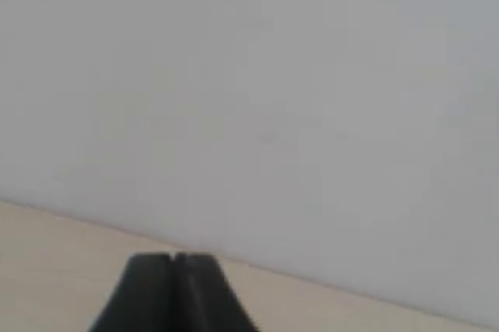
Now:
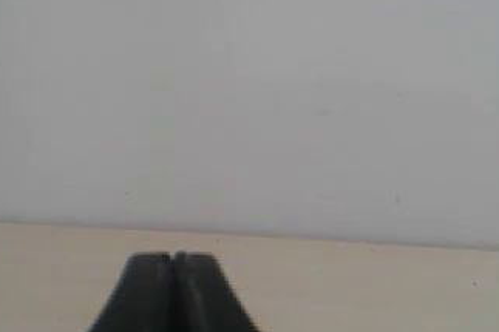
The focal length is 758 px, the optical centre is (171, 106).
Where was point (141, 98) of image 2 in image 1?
[94, 86]
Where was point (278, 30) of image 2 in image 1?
[243, 51]
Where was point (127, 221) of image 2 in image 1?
[52, 204]
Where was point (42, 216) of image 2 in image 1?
out of view
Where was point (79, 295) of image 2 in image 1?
out of view
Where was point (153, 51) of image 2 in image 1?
[117, 44]
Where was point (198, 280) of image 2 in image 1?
on the gripper
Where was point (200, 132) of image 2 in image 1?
[144, 132]
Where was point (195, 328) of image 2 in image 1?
on the gripper
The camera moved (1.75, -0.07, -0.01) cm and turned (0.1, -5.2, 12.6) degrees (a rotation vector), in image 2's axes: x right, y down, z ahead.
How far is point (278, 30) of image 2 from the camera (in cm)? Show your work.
Match in image 1: (243, 51)
Lens distortion: small
Without the rotation = (243, 51) rotated by (-0.1, 5.2, -12.6) degrees = (299, 30)
Disparity in x = 299 - 278 = 21 px
Pixels from centre = 299 - 171 = 128 px
Depth = (focal length × move right - pixels from centre × move ahead) / disparity = (758 × 1.75 - 128 × (-0.01)) / 21 = (1326.5 - (-1.28)) / 21 = 1327.78 / 21 = 63.2 cm
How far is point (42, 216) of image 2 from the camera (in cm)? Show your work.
Match in image 1: out of view, so can't triangulate
Depth ≈ 71.5 cm
